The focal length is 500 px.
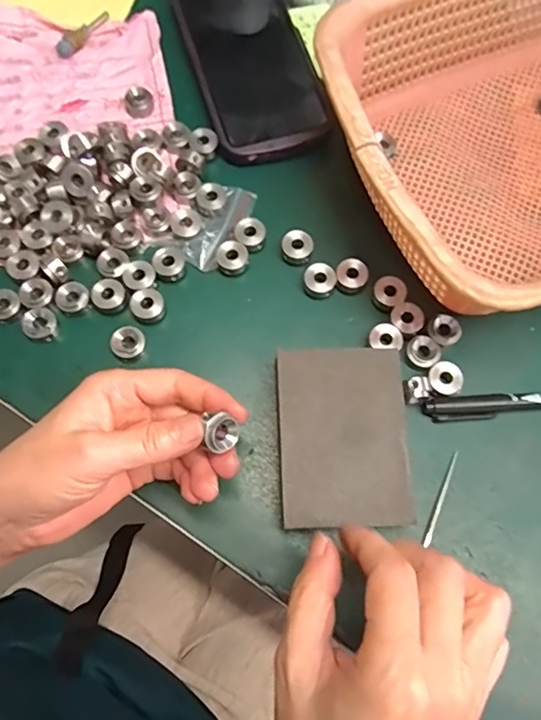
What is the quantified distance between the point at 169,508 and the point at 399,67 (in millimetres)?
323

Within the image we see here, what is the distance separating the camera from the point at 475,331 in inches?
12.25

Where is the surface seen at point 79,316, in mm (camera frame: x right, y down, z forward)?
(-118, -27, 313)

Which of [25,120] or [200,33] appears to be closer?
[25,120]

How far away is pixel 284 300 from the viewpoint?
1.051ft

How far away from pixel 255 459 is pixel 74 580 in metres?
0.266

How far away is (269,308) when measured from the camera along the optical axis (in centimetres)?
31.9

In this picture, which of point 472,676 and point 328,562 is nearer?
point 472,676

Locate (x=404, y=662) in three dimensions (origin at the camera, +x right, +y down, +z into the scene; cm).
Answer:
(4.5, 10.2, 16.5)

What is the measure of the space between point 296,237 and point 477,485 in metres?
0.184

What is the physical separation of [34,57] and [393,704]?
44.7 centimetres

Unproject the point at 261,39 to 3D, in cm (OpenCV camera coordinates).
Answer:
(-0.8, -30.7, 49.6)

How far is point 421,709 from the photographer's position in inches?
6.43

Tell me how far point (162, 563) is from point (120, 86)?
40.8 cm

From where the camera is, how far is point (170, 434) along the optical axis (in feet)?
0.747

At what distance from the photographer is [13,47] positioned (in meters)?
0.375

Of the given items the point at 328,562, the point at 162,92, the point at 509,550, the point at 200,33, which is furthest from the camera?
the point at 200,33

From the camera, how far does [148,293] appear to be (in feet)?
1.008

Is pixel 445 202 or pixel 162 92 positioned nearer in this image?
pixel 445 202

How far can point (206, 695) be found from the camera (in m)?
0.404

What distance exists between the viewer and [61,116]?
1.181 ft

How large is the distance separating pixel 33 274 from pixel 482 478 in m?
0.294

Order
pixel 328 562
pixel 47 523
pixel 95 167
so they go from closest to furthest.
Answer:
1. pixel 328 562
2. pixel 47 523
3. pixel 95 167
